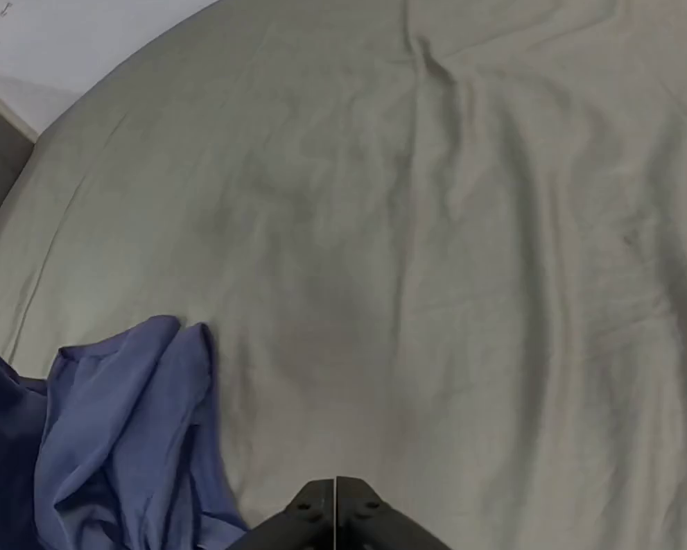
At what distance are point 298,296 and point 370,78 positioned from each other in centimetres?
23.1

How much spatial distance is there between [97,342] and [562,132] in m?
0.398

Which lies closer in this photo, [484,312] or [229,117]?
[484,312]

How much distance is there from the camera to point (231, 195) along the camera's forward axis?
0.324 m

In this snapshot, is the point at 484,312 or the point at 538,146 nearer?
the point at 484,312

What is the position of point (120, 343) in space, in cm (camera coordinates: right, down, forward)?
(-17.5, 5.0, 27.3)

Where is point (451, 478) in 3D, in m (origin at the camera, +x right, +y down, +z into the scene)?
(0.051, 0.092, 0.160)

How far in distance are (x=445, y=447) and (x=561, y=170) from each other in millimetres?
182

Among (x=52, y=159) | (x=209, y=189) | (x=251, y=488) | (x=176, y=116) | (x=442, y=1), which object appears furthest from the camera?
(x=52, y=159)

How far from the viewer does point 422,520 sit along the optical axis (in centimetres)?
15.5

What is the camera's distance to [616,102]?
23.7 cm

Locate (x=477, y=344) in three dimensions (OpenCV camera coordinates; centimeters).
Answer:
(6.8, 3.4, 18.9)

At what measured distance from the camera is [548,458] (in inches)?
5.90

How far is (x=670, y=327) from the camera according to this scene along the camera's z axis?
15.5 cm

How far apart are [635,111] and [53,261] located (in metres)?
0.629

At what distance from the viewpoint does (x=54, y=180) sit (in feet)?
1.966

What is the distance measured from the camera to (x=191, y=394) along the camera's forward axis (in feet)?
0.714

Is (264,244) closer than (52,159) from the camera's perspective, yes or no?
Yes

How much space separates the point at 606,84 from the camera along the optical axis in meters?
0.248

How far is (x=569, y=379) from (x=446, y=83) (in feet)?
0.825

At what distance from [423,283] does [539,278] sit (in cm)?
6.5

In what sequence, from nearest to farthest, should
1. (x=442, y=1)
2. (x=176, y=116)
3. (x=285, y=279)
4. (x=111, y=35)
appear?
1. (x=285, y=279)
2. (x=442, y=1)
3. (x=176, y=116)
4. (x=111, y=35)

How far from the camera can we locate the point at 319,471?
18.2 centimetres
